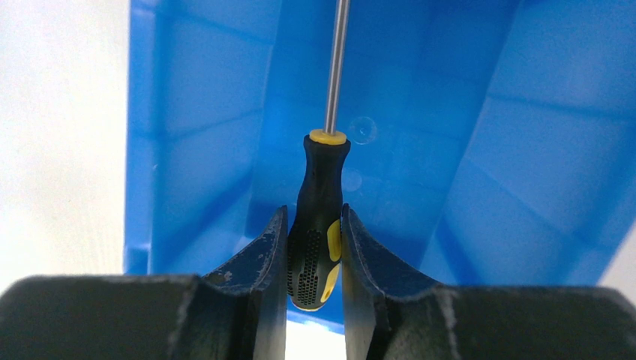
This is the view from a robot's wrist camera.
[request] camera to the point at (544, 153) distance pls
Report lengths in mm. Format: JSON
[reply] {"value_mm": 121}
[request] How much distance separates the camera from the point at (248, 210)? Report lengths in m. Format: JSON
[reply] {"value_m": 0.224}
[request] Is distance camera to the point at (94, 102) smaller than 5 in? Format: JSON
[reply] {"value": false}
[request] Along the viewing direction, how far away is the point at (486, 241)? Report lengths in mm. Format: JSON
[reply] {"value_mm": 147}
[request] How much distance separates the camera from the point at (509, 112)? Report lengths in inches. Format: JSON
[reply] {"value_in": 6.1}
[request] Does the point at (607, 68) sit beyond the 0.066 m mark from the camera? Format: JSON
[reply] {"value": true}
